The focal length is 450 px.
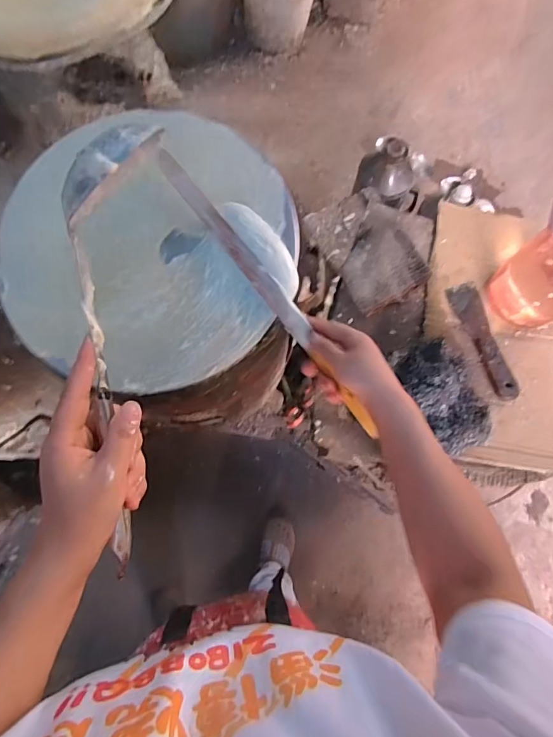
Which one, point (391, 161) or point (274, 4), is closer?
point (391, 161)

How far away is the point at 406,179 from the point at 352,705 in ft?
4.09

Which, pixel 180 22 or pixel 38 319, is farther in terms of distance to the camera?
pixel 180 22

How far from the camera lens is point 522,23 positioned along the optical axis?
5.810 ft

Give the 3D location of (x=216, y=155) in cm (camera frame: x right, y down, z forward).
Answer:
(-7.9, -27.4, 59.7)

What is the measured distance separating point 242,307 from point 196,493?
3.090ft

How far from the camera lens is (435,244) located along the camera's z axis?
0.70 meters

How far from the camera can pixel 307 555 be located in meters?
1.27

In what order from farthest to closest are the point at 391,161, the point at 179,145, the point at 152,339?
the point at 391,161 → the point at 179,145 → the point at 152,339

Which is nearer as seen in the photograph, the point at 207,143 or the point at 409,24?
the point at 207,143

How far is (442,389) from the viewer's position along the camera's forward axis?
0.59 meters

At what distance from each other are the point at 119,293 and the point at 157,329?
0.07 m

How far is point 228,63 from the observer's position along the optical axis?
66.93 inches

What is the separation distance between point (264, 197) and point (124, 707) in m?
0.54

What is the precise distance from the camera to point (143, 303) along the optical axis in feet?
1.79

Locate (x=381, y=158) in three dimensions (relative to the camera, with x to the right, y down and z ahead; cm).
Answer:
(27.3, -54.2, 120.0)

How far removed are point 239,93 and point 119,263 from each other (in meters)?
1.41

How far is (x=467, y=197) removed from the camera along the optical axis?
44.87 inches

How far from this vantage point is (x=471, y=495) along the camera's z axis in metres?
0.39

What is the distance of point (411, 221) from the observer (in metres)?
0.71

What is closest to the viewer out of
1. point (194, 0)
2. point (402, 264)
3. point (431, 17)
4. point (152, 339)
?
point (152, 339)

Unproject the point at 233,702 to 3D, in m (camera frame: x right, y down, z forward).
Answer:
(-0.028, 0.211, 0.269)

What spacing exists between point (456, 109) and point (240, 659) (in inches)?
76.83
